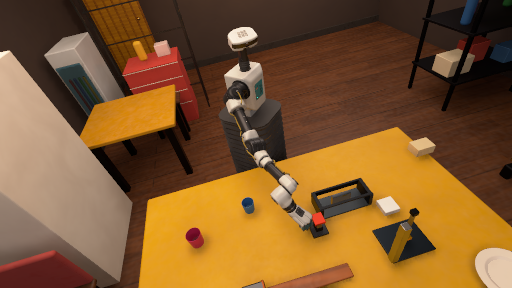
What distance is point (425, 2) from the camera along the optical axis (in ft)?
13.13

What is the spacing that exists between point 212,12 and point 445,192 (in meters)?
4.36

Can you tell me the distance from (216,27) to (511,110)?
13.968ft

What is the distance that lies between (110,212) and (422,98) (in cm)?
357.1

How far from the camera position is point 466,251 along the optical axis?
3.576 feet

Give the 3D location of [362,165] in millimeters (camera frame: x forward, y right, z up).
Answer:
(1525, 631, -127)

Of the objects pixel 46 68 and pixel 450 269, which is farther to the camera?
pixel 46 68

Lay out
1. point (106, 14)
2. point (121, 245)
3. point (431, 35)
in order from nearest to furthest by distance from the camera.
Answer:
point (121, 245) → point (106, 14) → point (431, 35)

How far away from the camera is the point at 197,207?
149.2 centimetres

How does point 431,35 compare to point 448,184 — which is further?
point 431,35

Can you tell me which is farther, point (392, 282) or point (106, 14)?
point (106, 14)

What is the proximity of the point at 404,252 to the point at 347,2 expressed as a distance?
501.2 cm

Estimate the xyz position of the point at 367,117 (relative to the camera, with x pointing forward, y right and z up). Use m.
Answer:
(3.030, 1.312, 0.312)

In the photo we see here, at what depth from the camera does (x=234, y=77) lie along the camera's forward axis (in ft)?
4.87

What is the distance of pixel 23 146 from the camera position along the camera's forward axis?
1.48 metres

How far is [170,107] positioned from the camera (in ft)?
8.23

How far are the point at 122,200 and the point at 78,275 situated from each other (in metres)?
1.01

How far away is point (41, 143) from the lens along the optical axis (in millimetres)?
1625

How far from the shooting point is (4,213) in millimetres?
1357

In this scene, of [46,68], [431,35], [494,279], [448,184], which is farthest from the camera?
[431,35]

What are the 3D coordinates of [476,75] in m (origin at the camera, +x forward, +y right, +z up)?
(2.687, 2.301, 0.715)

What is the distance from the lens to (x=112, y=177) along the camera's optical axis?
101.77 inches

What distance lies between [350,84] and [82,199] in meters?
3.36
